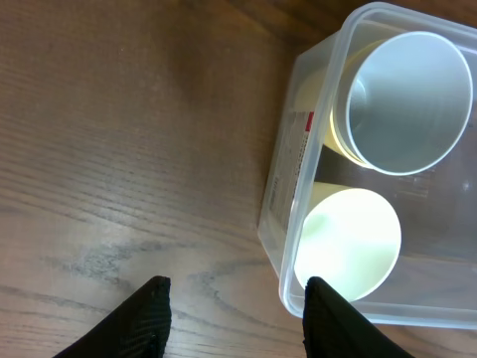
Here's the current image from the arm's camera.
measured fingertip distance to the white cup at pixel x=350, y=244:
5.5 inches
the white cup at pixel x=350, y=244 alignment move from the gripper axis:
right: 3.1 inches, down: 2.2 inches
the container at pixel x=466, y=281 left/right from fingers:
right: 10.3 inches
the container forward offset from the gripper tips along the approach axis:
7.9 inches
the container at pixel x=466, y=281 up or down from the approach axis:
down
